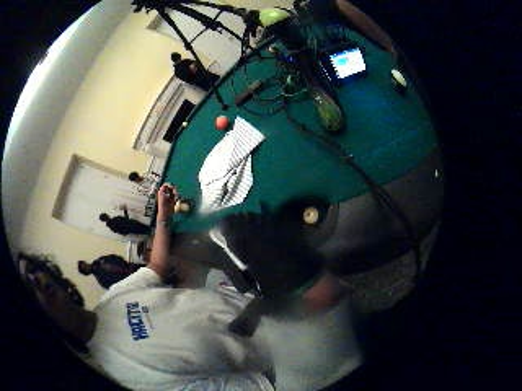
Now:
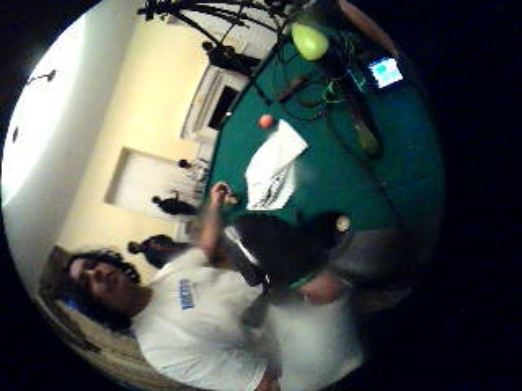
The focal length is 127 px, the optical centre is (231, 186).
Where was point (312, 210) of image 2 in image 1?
[276, 198]
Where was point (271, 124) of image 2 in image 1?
[227, 125]
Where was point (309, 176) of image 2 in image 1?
[268, 165]
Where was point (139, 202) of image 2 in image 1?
[87, 219]
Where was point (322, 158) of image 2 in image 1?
[281, 146]
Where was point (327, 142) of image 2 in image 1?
[285, 131]
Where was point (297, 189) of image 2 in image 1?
[257, 181]
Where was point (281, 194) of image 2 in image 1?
[239, 189]
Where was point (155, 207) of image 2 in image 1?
[103, 226]
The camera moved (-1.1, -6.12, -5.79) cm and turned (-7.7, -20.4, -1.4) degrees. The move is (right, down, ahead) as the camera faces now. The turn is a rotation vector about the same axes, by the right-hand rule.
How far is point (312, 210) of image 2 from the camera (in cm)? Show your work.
In image 1: (276, 198)
Lens distortion: too large to triangulate
Estimated depth: about 27.0 cm
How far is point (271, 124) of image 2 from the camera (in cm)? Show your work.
In image 1: (227, 125)
Lens distortion: too large to triangulate
Estimated depth: about 51.8 cm
